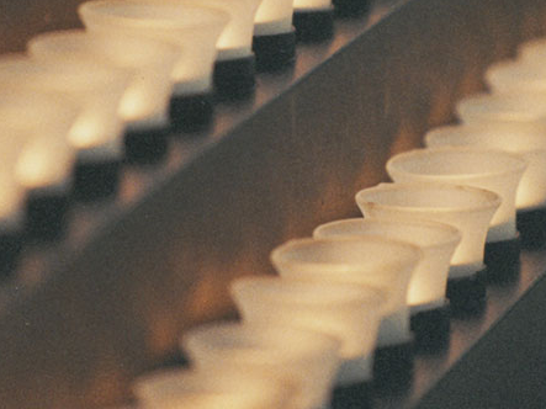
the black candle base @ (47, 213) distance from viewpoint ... 99.8cm
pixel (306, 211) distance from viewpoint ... 137.3cm
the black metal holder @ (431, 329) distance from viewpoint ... 126.7cm
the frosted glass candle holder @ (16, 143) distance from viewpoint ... 95.6cm
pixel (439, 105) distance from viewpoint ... 156.9cm
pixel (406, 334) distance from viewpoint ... 122.8cm
